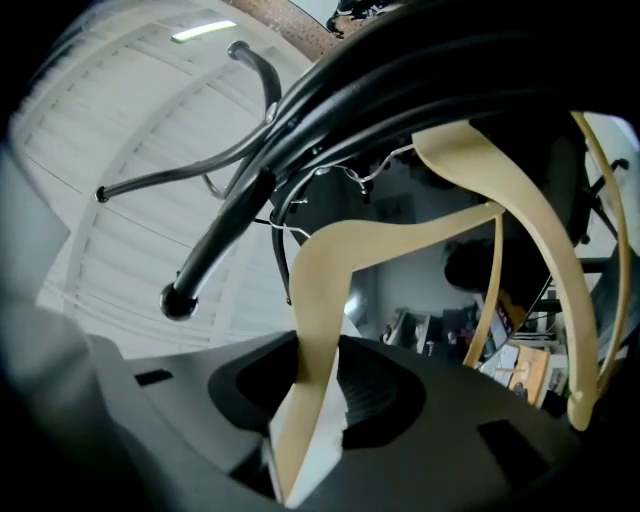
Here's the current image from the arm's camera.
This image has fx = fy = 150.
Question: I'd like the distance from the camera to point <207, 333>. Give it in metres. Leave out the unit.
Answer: 1.246

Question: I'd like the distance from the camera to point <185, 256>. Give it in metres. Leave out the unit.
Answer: 1.150

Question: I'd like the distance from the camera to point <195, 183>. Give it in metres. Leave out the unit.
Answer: 1.179

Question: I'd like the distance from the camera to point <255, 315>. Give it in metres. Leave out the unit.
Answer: 1.631

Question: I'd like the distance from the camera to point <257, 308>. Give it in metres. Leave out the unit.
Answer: 1.655

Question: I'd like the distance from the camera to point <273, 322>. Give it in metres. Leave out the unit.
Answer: 1.795

